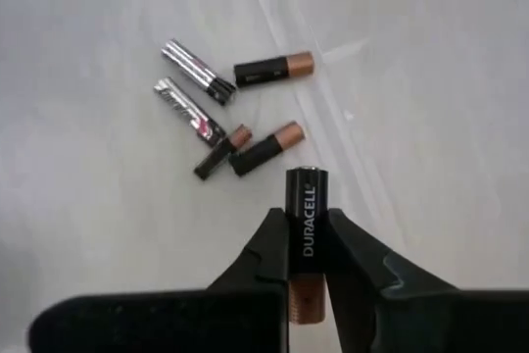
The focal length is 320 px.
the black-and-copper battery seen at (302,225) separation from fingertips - 16 mm
